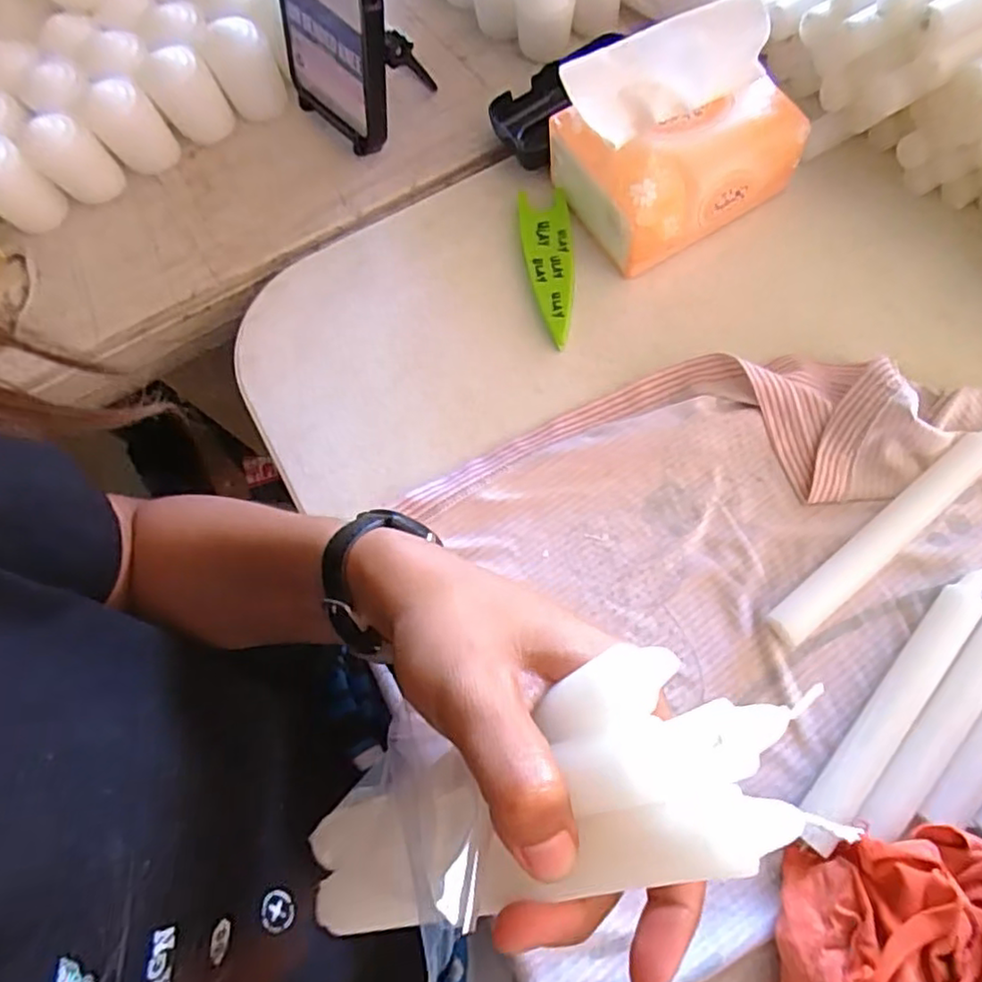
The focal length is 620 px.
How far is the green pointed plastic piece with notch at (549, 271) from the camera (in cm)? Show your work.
Edges: (545, 205), (559, 350)
True size ≈ 8.8 cm
Size in the image = sqrt((559 - 545)^2 + (350 - 205)^2) = 146 px
Depth = focal length * true size / size in the image = 620 * 8.8 / 146 = 37.4 cm
